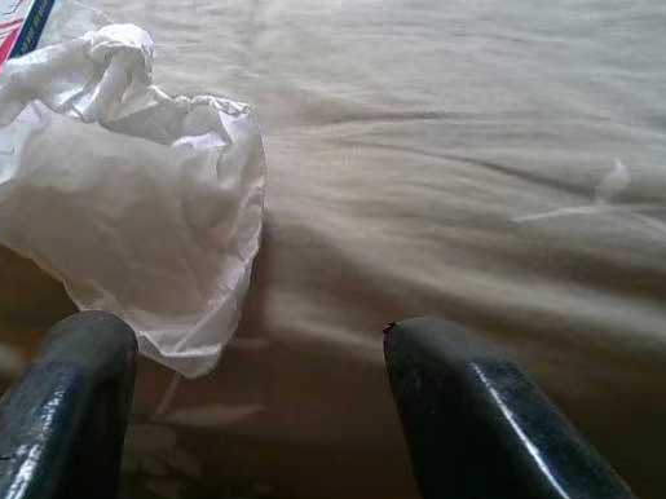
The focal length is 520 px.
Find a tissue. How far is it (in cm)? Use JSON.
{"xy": [123, 194], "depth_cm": 19.0}
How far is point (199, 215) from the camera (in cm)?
19.4
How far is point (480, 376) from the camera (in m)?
0.071
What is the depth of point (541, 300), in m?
0.189
